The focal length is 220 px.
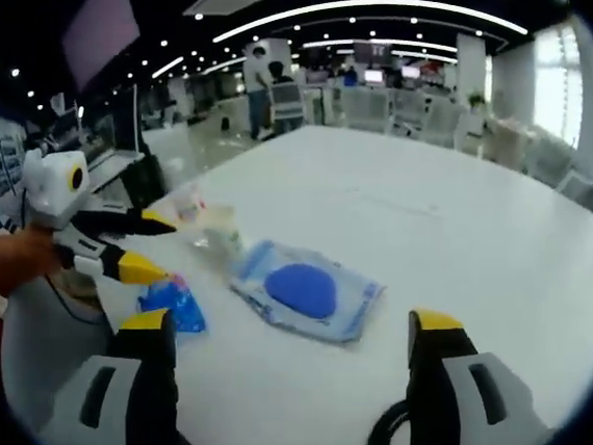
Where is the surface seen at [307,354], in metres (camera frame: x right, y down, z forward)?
(0.015, 0.162, 0.237)

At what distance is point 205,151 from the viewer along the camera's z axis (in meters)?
3.45

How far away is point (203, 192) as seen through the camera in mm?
605

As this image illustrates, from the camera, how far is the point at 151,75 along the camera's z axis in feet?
11.41

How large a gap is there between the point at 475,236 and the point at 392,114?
8.061 ft

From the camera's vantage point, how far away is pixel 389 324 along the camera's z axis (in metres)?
0.25

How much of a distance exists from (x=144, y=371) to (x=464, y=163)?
3.187 feet

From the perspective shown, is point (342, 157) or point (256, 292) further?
point (342, 157)

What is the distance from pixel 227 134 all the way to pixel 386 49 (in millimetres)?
3441

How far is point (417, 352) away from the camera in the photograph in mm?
72

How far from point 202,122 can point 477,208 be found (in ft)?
18.34

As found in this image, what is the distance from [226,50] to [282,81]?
116.25 inches

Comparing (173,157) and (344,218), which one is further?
(173,157)

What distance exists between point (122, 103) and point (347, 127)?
86.59 inches

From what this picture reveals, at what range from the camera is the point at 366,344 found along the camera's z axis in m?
0.24

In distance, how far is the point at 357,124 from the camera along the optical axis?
2.20 metres

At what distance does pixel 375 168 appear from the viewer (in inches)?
25.06

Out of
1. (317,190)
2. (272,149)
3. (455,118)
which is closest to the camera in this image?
(317,190)

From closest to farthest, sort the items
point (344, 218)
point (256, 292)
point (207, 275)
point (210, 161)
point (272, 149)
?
1. point (256, 292)
2. point (207, 275)
3. point (344, 218)
4. point (272, 149)
5. point (210, 161)

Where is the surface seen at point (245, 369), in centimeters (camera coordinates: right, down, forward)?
(-6.1, 18.1, 22.2)

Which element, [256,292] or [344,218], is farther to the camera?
[344,218]

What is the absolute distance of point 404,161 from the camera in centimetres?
67.5

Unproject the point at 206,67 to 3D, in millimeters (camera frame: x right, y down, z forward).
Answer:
(-2173, -3805, 4082)
